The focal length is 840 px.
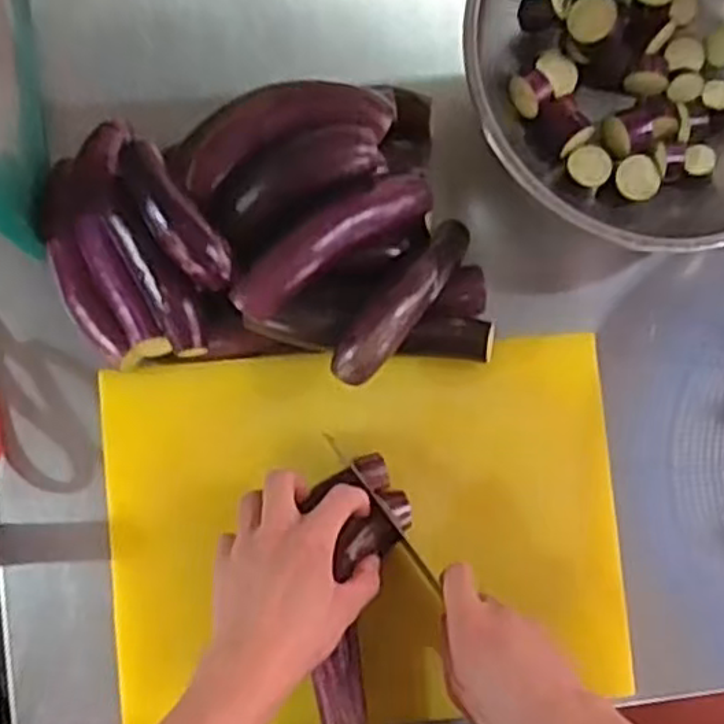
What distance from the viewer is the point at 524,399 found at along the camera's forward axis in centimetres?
67.6

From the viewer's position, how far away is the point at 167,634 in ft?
2.126

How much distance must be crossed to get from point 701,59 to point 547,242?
197 millimetres

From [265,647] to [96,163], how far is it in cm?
39.2

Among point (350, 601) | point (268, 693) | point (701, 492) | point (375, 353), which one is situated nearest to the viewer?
point (268, 693)

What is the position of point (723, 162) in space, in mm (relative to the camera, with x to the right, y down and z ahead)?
(317, -172, 745)

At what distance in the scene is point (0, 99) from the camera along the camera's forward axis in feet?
2.196

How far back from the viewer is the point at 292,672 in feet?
1.677

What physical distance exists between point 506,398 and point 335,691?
0.264 m

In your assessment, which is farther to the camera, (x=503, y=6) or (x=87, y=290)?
(x=503, y=6)

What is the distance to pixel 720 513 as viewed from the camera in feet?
2.268

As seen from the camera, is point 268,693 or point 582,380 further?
point 582,380

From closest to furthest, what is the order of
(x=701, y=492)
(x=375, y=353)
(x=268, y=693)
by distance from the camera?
1. (x=268, y=693)
2. (x=375, y=353)
3. (x=701, y=492)

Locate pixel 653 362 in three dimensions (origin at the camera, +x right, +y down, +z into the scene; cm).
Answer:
(25.2, 0.2, 71.7)

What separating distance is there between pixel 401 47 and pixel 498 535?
43.2cm

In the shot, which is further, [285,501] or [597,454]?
[597,454]

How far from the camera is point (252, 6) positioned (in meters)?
0.775

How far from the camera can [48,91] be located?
744mm

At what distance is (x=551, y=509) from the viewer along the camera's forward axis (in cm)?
66.8

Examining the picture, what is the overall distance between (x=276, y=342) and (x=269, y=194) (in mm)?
111

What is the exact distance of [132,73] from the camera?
756mm

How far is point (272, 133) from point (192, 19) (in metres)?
0.205

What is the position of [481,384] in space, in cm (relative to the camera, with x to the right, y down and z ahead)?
(9.7, 2.0, 67.5)
